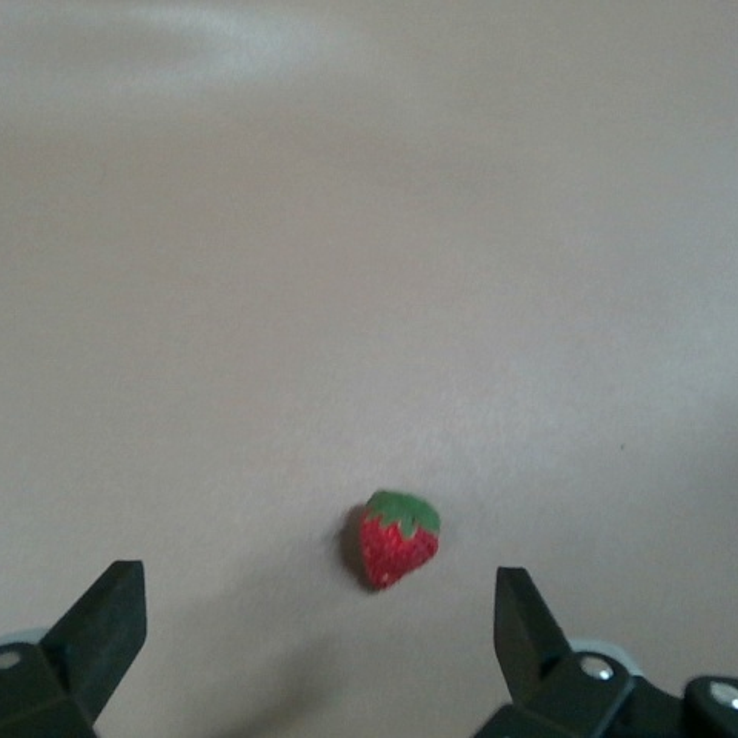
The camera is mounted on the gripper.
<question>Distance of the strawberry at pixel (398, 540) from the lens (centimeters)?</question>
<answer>21.5 centimeters</answer>
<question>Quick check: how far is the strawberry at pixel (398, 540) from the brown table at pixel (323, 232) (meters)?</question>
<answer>0.149 meters</answer>
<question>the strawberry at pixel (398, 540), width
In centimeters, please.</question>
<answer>3.0 centimeters</answer>
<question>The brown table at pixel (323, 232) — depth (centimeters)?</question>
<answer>28.5 centimeters</answer>
